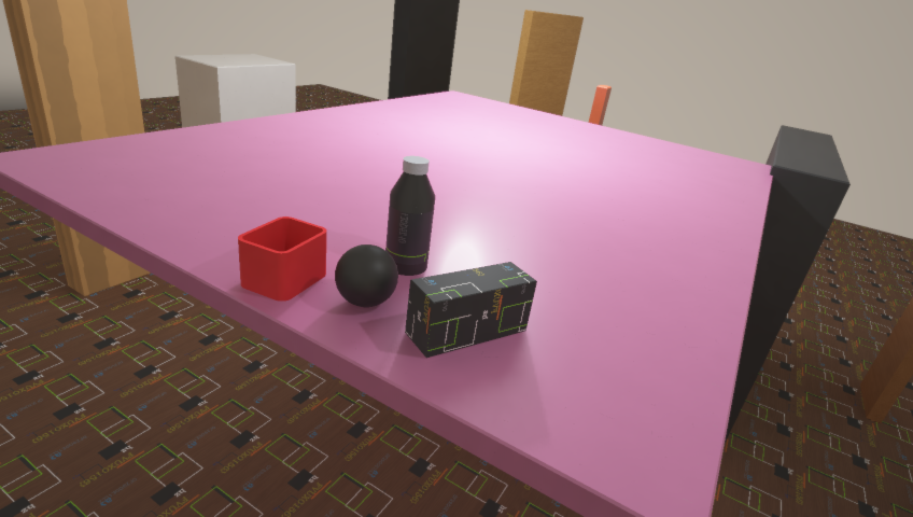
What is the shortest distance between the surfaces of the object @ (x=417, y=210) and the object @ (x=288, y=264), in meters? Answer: 0.074
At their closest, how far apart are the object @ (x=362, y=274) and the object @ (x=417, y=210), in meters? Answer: 0.044
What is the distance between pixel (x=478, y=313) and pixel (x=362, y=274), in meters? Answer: 0.123
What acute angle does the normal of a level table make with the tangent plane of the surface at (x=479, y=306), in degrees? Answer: 0
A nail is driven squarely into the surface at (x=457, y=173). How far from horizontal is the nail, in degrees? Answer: 90
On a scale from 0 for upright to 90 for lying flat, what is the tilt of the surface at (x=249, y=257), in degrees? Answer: 0
